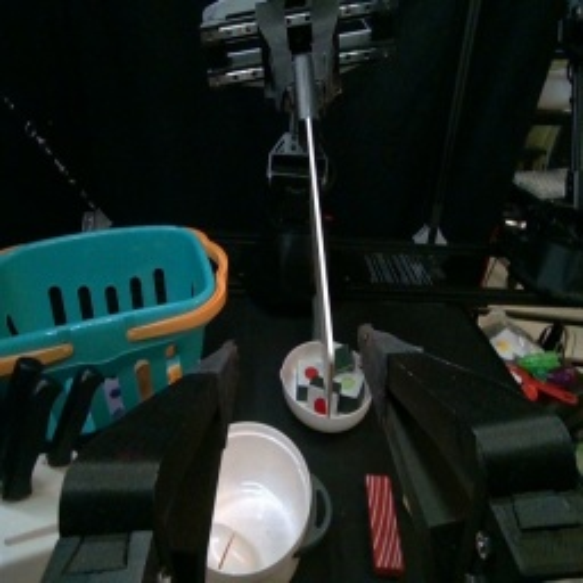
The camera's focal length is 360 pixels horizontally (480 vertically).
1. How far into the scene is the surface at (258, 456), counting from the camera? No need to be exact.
The camera is 32 centimetres from the surface at (258, 456).
